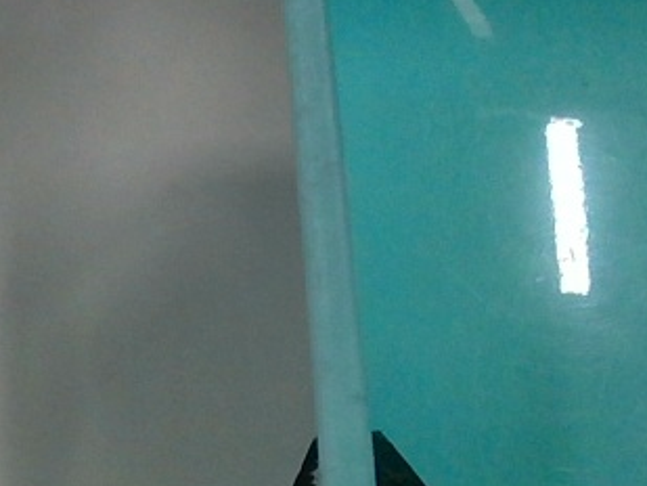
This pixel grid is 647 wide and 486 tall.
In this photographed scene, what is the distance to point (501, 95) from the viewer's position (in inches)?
7.03

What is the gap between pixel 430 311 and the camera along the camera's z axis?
0.163 m

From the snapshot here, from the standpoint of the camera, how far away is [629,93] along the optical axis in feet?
0.596

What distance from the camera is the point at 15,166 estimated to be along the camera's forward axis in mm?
256

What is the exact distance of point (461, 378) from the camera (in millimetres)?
159

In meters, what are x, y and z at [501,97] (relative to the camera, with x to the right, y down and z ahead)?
(0.036, -0.030, 0.178)

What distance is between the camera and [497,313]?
6.44 inches

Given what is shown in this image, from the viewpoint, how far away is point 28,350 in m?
0.228

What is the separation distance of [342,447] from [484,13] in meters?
0.134

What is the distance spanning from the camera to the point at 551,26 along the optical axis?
18.5cm

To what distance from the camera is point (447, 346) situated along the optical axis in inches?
6.34

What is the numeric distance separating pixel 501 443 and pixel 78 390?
0.399ft

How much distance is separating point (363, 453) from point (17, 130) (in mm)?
221

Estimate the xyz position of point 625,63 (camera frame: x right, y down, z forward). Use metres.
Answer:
(0.063, -0.038, 0.184)

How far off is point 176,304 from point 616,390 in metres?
0.126

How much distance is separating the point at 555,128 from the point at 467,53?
24mm

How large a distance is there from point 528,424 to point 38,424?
13.1cm

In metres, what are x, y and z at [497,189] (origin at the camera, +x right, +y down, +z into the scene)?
(0.034, -0.011, 0.172)
